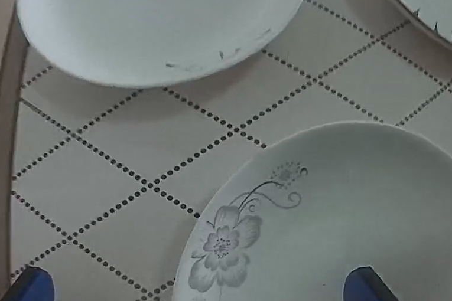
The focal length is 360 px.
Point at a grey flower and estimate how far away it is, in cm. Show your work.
Position in the image: (222, 257)
Opposite edges: (213, 284), (238, 207)
Apparent span = √((238 - 213)² + (284 - 207)²) = 81 px
Real span ≈ 4.7 cm
Distance from the camera = focal length × real span / apparent span = 360 × 4.7 / 81 = 20.9 cm
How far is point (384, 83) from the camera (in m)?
0.224
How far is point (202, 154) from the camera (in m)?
0.224
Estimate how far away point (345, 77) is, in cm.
22.7
